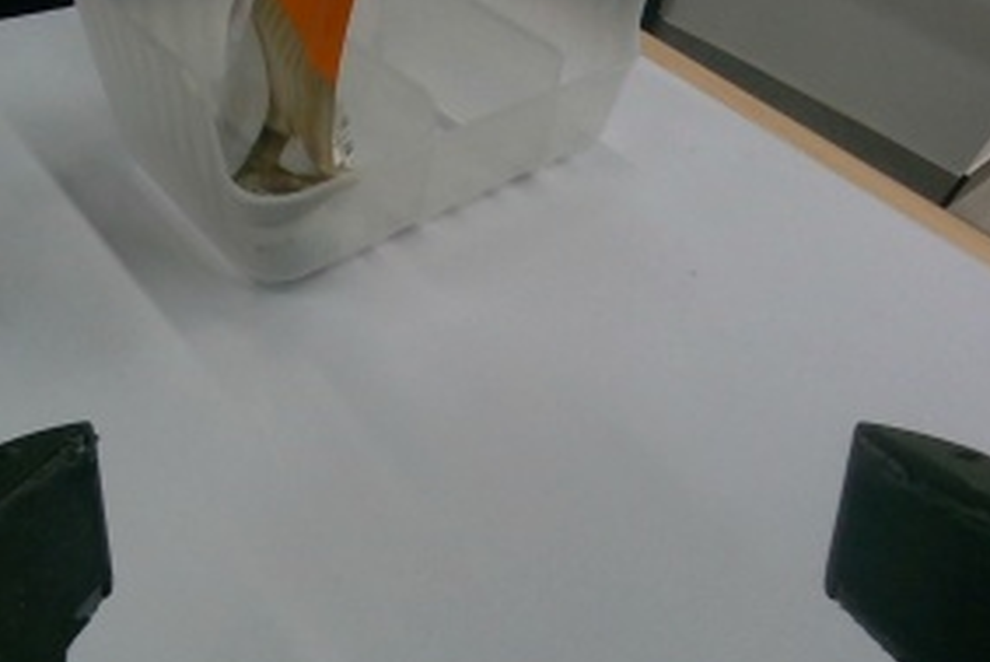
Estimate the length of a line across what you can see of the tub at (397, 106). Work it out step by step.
Real size: about 22.6 cm
Edge pixels: (124, 134), (599, 134)
Size in pixels = 599 - 124 = 475 px
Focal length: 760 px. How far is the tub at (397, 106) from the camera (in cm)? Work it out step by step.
Distance from the camera = focal length * real size / size in pixels = 760 * 22.6 / 475 = 36.2 cm
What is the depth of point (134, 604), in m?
0.230
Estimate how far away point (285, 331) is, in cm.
30.0
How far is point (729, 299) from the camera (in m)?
0.333
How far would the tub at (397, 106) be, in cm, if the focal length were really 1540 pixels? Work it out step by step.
Distance from the camera = focal length * real size / size in pixels = 1540 * 22.6 / 475 = 73.3 cm
